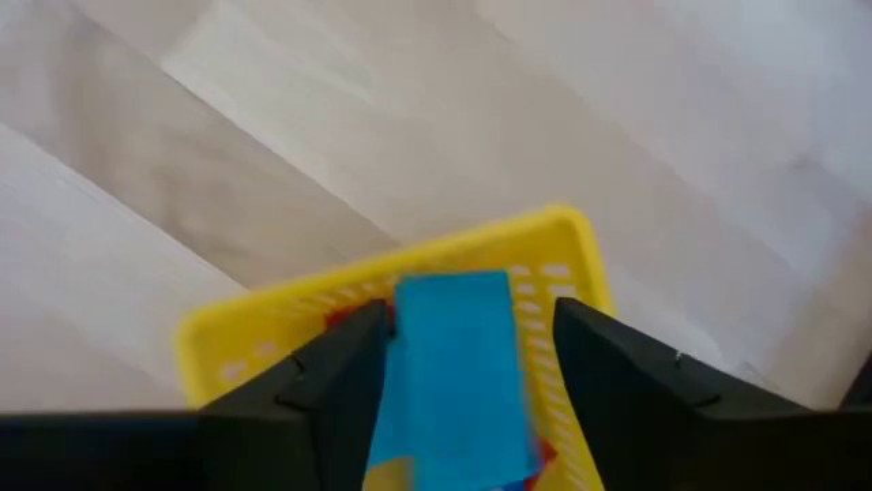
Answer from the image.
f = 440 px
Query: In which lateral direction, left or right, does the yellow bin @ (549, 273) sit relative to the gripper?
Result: right
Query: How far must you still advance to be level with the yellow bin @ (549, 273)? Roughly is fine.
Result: 3 cm
